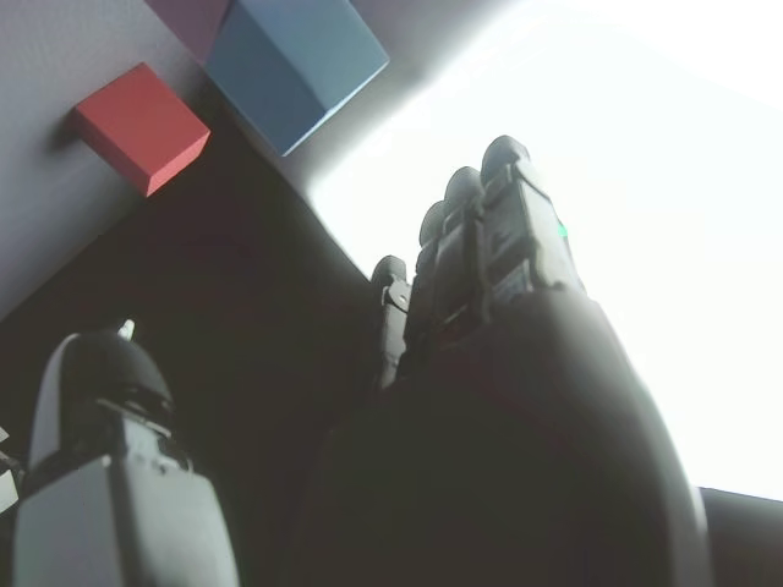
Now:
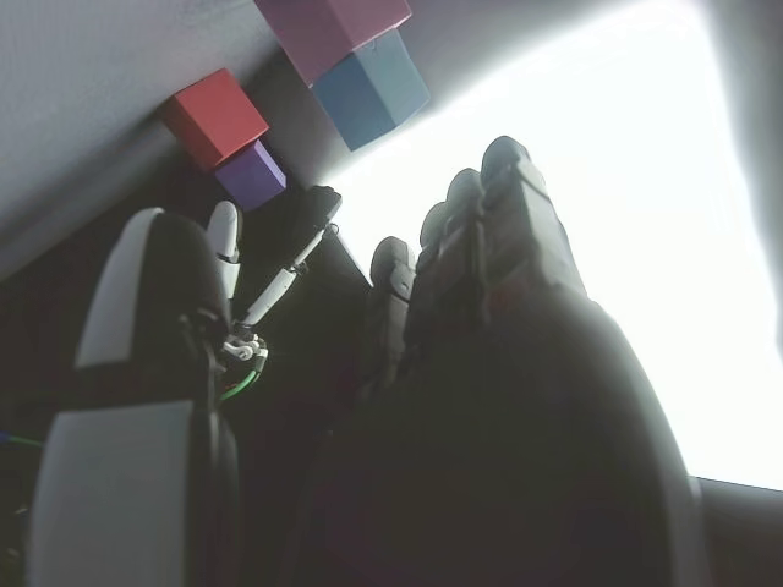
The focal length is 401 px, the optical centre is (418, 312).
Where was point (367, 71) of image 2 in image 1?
[266, 24]
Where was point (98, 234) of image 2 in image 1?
[87, 267]
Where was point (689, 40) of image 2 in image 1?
out of view
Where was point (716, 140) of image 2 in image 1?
out of view
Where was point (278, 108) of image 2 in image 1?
hidden
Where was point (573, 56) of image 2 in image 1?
out of view
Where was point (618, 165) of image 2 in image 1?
[678, 127]
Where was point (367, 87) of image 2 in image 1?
[272, 50]
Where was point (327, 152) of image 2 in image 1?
[309, 151]
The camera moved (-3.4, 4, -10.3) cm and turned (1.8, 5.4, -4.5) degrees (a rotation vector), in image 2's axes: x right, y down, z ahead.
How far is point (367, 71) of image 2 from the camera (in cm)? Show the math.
Same point in image 1: (266, 24)
Lens distortion: small
With the camera's turn undone = (266, 24) rotated by (-1.8, -5.4, 4.5) degrees = (249, 20)
Shift in x = 249 - 367 = -118 px
Pixels from centre = 249 - 418 = -169 px
Depth = (focal length · move right - pixels from centre · move ahead) / shift = (401 · (-3.4) - (-169) · (-10.3)) / (-118) = (-1363.4 - 1740.7) / (-118) = -3104.1 / (-118) = 26.3 cm
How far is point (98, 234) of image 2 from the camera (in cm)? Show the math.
Same point in image 1: (87, 267)
Lens distortion: small
With the camera's turn undone = (87, 267) rotated by (-1.8, -5.4, 4.5) degrees = (24, 247)
Shift in x = 24 - 98 = -74 px
Pixels from centre = 24 - 418 = -394 px
Depth = (focal length · move right - pixels from centre · move ahead) / shift = (401 · (-3.4) - (-394) · (-10.3)) / (-74) = (-1363.4 - 4058.2) / (-74) = -5421.6 / (-74) = 73.3 cm
